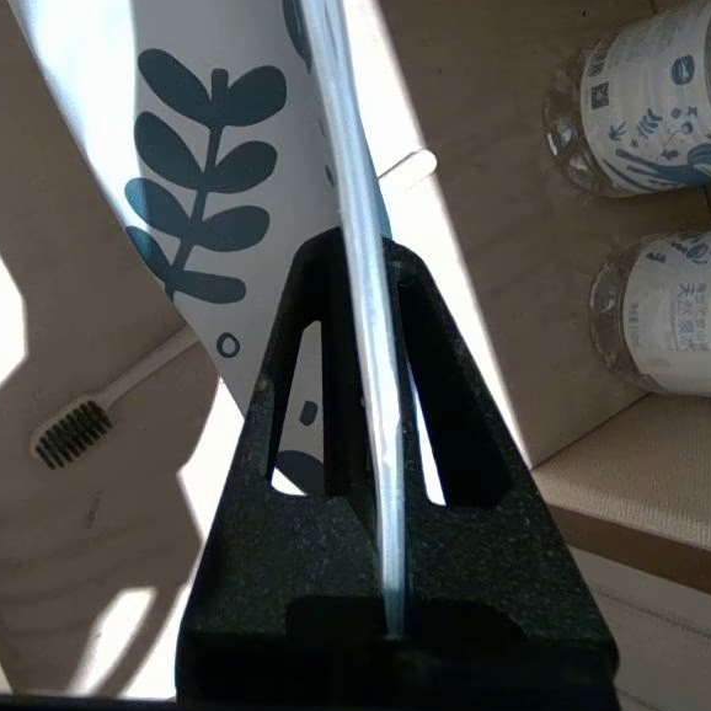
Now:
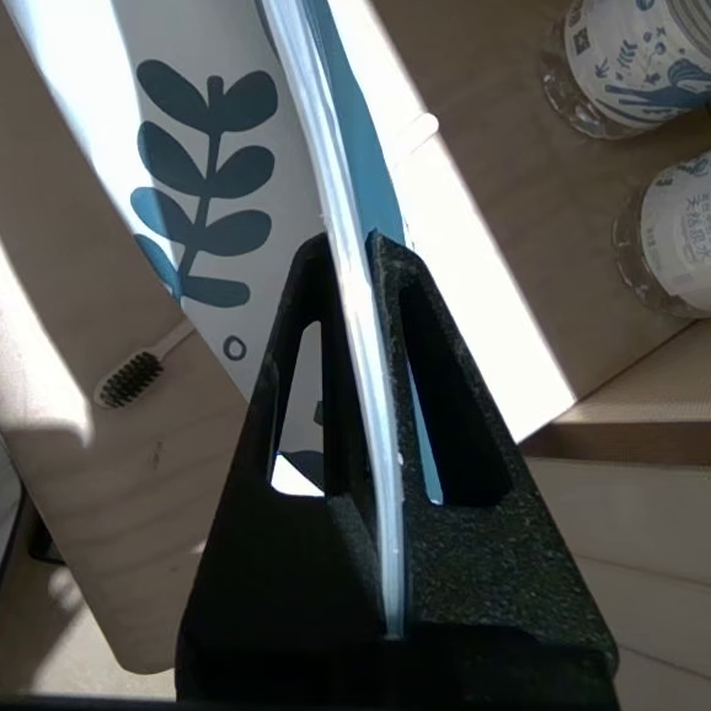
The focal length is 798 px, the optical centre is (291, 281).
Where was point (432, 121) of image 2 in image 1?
[430, 158]
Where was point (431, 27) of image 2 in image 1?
[441, 50]
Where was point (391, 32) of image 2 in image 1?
[399, 51]
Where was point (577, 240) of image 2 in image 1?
[555, 299]
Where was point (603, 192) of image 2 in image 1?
[587, 249]
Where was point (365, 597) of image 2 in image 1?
on the gripper
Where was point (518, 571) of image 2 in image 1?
on the gripper
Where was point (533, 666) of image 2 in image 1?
on the gripper
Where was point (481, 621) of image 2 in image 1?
on the gripper
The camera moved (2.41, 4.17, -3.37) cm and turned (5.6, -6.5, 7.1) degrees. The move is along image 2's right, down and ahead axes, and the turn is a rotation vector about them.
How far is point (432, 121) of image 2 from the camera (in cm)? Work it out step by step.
Same point in image 1: (430, 158)
Lens distortion: small
With the camera's turn undone = (430, 158) rotated by (-5.6, 6.5, -7.1) degrees = (511, 213)
Shift in y = 213 - 121 = 92 px
Pixels from centre = 213 - 281 = -68 px
Depth = (focal length * move down - pixels from centre * move ahead) / shift = (798 * 4.17 - (-68) * (-3.37)) / 92 = (3327.66 - 229.16) / 92 = 3098.5 / 92 = 33.7 cm
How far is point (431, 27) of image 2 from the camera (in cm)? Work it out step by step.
Same point in image 1: (441, 50)
Lens distortion: small
With the camera's turn undone = (441, 50) rotated by (-5.6, 6.5, -7.1) degrees = (507, 105)
Shift in y = 105 - 27 = 78 px
Pixels from centre = 105 - 281 = -176 px
Depth = (focal length * move down - pixels from centre * move ahead) / shift = (798 * 4.17 - (-176) * (-3.37)) / 78 = (3327.66 - 593.12) / 78 = 2734.54 / 78 = 35.1 cm
